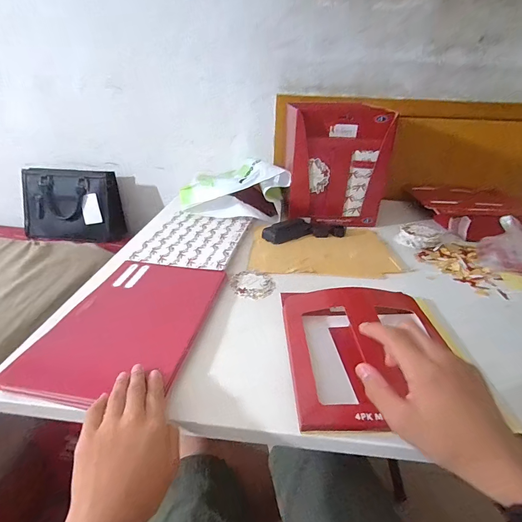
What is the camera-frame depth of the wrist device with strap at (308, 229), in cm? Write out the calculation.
Edges: (261, 236), (345, 226)
Actual span parallel to the image plane ≈ 17.5 cm
Span in the image = sqrt((345 - 261)^2 + (236 - 226)^2) = 85 px
Focal length ≈ 320 px
Depth = focal length * actual span / span in the image = 320 * 17.5 / 85 = 65.9 cm
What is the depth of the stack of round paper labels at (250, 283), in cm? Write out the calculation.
Edges: (229, 280), (275, 288)
Actual span parallel to the image plane ≈ 7.7 cm
Span in the image = sqrt((275 - 229)^2 + (288 - 280)^2) = 47 px
Depth = focal length * actual span / span in the image = 320 * 7.7 / 47 = 52.4 cm
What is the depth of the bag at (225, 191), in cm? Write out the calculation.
Edges: (179, 194), (280, 203)
Actual span parallel to the image plane ≈ 24.3 cm
Span in the image = sqrt((280 - 179)^2 + (203 - 194)^2) = 101 px
Depth = focal length * actual span / span in the image = 320 * 24.3 / 101 = 77.0 cm
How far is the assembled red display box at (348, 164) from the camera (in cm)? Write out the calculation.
Edges: (345, 102), (345, 226)
Actual span parallel to the image plane ≈ 27.3 cm
Span in the image = 226 - 102 = 124 px
Depth = focal length * actual span / span in the image = 320 * 27.3 / 124 = 70.5 cm
